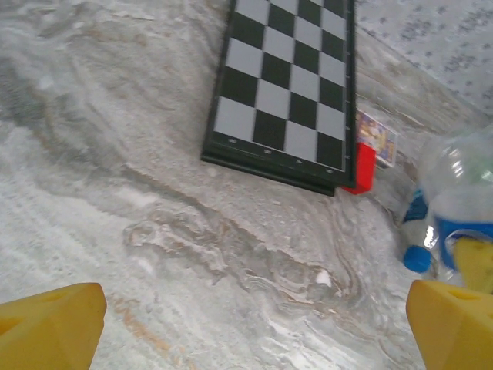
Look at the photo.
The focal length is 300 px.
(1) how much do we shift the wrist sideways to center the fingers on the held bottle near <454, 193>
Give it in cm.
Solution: 11.5 cm to the right
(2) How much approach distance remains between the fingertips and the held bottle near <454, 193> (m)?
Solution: 0.085 m
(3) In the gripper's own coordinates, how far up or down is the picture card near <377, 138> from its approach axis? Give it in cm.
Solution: 5.3 cm down
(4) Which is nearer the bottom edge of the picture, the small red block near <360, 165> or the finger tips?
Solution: the finger tips
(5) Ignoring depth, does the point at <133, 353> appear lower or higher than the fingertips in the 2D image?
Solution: lower
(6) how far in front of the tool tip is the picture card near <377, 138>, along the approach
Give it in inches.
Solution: 13.8 in
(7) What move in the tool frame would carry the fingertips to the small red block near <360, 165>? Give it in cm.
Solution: 13.6 cm to the right, 7.1 cm down, 29.1 cm forward
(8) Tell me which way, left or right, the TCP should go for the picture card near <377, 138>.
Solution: right
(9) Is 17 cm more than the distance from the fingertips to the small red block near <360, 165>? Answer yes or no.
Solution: no
